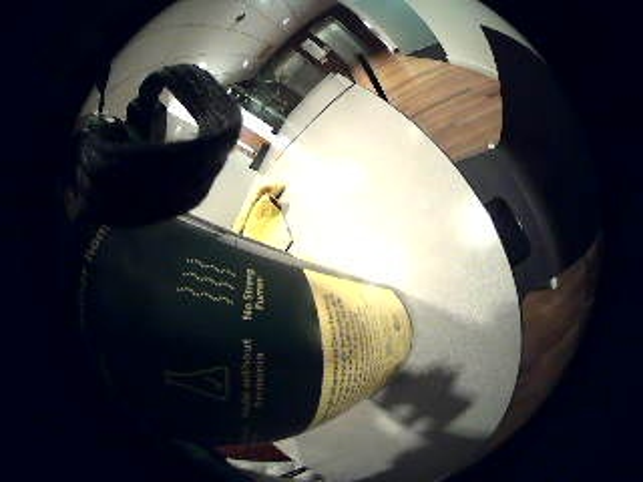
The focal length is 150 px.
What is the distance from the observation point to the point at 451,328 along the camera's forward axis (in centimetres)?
3.5
